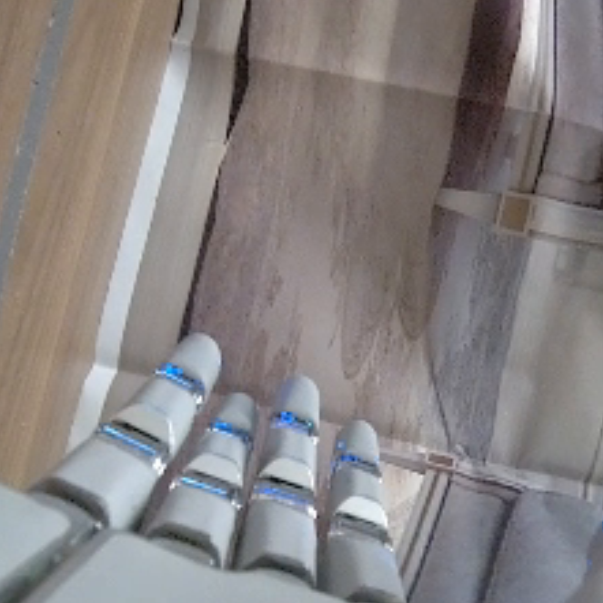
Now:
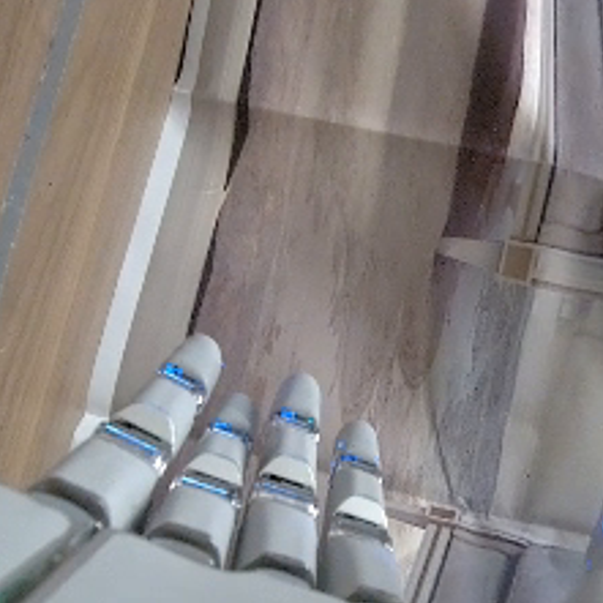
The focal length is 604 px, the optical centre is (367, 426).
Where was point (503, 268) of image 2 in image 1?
[500, 220]
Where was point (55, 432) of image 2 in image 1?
[66, 382]
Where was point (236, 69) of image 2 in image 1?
[234, 19]
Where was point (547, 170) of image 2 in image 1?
[544, 120]
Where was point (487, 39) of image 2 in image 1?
out of view
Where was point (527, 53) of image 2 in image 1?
[526, 1]
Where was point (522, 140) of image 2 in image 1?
[520, 90]
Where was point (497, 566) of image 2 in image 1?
[494, 510]
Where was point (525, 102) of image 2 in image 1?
[523, 51]
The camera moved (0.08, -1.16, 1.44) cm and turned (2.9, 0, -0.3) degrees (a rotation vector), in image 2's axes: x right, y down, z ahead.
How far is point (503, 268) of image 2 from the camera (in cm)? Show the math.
Same point in image 1: (500, 220)
Lens distortion: small, but non-square pixels can throw off triangulation
Depth ≈ 44.7 cm
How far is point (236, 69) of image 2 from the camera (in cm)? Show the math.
Same point in image 1: (234, 19)
Lens distortion: small, but non-square pixels can throw off triangulation
Depth ≈ 45.4 cm
